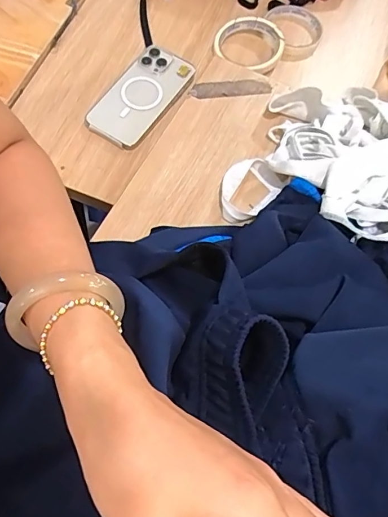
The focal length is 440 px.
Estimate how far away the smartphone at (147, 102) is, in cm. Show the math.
Edges: (176, 55), (104, 137)
Actual size across the line of sight ≈ 14.5 cm
Size in pixels = sqrt((176 - 104)^2 + (137 - 55)^2) = 109 px
Depth = focal length * actual size / size in pixels = 440 * 14.5 / 109 = 58.5 cm
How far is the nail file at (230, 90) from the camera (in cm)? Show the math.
Edges: (189, 92), (271, 86)
Actual size across the line of sight ≈ 10.3 cm
Size in pixels = sqrt((271 - 189)^2 + (92 - 86)^2) = 82 px
Depth = focal length * actual size / size in pixels = 440 * 10.3 / 82 = 55.3 cm
